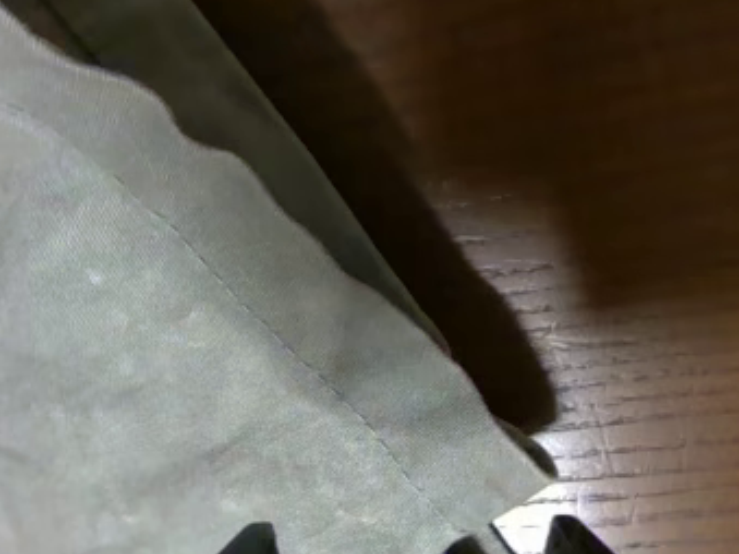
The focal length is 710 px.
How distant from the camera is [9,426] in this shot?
0.136 m

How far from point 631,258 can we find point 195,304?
70mm

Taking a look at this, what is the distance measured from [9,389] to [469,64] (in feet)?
0.329

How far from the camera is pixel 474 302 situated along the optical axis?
120 millimetres

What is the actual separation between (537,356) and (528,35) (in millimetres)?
52

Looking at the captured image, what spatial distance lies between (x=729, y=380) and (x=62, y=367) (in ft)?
0.379

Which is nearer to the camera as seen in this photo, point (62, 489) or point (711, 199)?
point (711, 199)

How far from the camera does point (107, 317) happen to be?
121 mm

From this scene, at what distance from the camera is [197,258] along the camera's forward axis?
11.0cm

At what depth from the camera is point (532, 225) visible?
11.4 cm

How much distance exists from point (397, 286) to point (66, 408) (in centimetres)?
6.6

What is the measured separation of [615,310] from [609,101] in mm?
34

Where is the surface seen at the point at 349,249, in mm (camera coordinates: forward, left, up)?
(114, 3, 4)

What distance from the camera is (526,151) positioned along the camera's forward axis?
11.0 centimetres

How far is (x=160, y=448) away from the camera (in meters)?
0.130

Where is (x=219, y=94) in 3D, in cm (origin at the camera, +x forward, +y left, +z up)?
(11.4, 2.3, 2.8)

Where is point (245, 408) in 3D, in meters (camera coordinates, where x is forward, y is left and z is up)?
(0.124, 0.021, -0.023)

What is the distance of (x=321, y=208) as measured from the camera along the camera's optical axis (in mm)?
114

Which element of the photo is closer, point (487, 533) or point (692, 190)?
point (692, 190)

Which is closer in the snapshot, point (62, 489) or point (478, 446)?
point (478, 446)

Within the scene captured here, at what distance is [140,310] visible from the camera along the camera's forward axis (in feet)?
0.390
